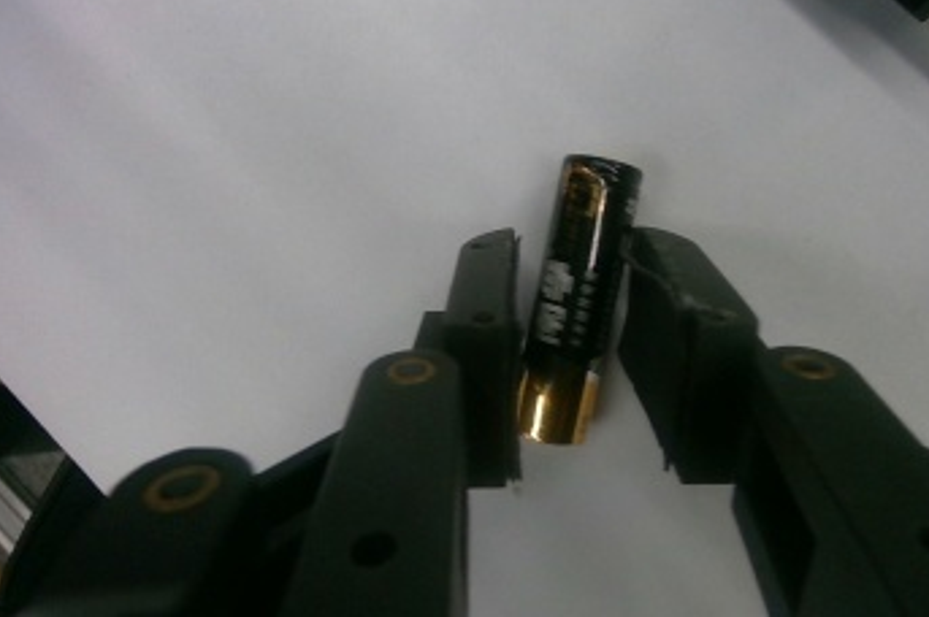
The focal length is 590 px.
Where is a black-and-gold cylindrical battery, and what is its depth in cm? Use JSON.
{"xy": [578, 299], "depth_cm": 9.5}
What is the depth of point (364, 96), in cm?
11.4
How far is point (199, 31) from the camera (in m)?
0.119
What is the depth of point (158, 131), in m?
0.122
